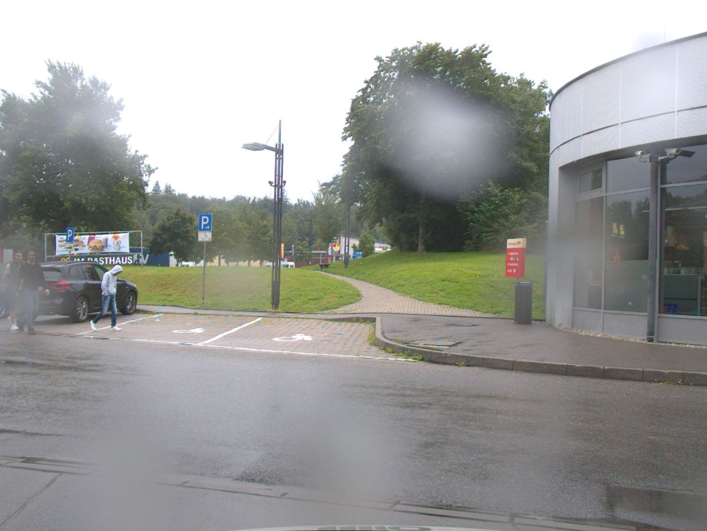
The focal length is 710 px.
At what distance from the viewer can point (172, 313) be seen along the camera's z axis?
22.5m

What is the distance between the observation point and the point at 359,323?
18594mm

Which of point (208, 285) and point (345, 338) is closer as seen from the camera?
point (345, 338)

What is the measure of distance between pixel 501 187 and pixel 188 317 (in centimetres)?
2454

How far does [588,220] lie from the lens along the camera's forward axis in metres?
17.0

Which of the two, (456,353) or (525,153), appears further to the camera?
(525,153)

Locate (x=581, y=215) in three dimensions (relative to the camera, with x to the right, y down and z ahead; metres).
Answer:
(5.40, -1.13, 17.04)

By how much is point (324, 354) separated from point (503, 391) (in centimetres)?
455

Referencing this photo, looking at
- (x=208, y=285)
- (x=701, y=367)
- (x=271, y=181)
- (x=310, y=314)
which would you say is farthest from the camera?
(x=208, y=285)

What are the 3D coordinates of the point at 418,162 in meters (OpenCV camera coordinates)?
(4.14, -6.25, 45.54)

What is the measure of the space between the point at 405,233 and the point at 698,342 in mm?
36974

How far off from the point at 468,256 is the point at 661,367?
3075cm

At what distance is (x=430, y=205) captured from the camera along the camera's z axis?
46.0 metres

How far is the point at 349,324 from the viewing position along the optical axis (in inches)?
738

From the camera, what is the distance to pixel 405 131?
135 feet

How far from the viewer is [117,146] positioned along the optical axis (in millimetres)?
54930

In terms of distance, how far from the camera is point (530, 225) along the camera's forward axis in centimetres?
3905

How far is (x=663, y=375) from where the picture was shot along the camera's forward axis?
9.85m

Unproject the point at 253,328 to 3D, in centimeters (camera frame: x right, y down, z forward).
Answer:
(-248, 149, 1763)

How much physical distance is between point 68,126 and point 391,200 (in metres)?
24.8

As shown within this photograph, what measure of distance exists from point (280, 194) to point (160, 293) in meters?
8.70

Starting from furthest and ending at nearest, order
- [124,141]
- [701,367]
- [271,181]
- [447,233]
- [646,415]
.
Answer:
[124,141] > [447,233] > [271,181] > [701,367] > [646,415]

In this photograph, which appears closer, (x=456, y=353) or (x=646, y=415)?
(x=646, y=415)
